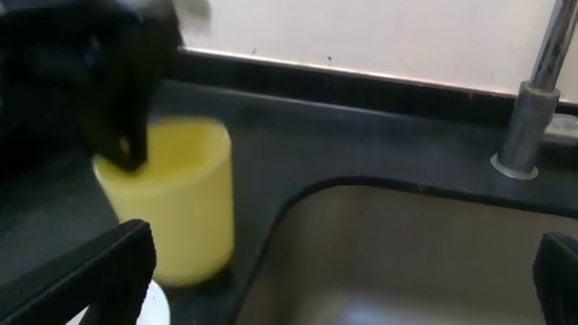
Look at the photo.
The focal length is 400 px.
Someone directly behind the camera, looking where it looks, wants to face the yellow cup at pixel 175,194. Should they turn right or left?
Left

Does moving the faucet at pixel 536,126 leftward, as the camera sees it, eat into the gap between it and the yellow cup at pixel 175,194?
Yes

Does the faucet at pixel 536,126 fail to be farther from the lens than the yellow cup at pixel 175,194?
No

